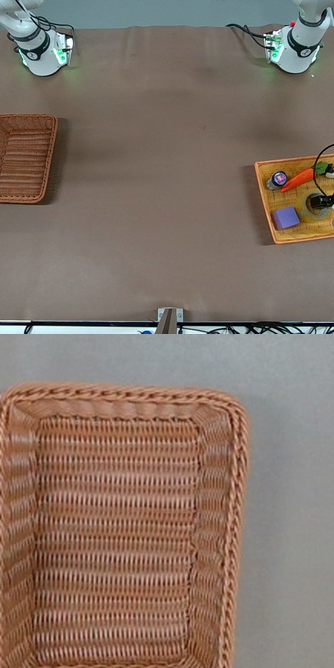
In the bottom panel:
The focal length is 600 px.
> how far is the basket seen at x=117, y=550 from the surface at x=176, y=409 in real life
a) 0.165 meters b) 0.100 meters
a
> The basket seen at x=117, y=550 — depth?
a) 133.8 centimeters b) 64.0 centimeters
b
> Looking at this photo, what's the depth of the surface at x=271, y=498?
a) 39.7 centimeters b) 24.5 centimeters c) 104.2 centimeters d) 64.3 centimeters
d
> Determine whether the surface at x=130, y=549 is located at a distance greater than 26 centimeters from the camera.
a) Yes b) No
a
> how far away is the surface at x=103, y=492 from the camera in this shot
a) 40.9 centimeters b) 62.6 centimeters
b
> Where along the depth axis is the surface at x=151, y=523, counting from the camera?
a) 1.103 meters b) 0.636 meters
b
